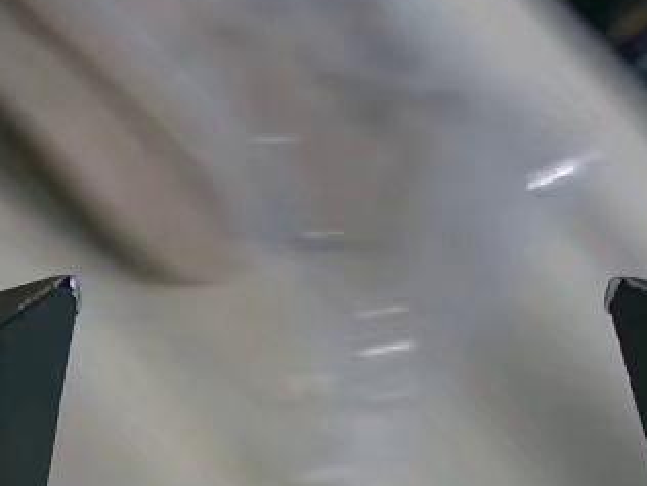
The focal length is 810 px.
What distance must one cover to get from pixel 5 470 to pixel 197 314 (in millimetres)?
149

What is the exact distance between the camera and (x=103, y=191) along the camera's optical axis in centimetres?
20.3

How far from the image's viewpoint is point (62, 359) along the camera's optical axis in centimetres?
9.5

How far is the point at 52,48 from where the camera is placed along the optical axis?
0.205 metres

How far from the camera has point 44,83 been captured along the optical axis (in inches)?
7.85

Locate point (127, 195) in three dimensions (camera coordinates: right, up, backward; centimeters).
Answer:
(-5.1, 1.2, -20.8)

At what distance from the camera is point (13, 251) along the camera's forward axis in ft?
0.635

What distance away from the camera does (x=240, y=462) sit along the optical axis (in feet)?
0.665

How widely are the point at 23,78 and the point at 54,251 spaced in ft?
0.143

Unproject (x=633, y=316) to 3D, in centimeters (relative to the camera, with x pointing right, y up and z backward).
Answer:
(3.8, -0.9, -10.1)

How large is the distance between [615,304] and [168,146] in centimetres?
14.0

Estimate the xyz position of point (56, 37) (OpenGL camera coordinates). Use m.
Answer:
(-0.069, 0.053, -0.205)

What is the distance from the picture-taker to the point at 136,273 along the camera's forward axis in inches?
8.51

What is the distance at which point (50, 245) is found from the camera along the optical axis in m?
0.202

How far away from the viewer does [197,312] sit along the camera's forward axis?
0.223 meters
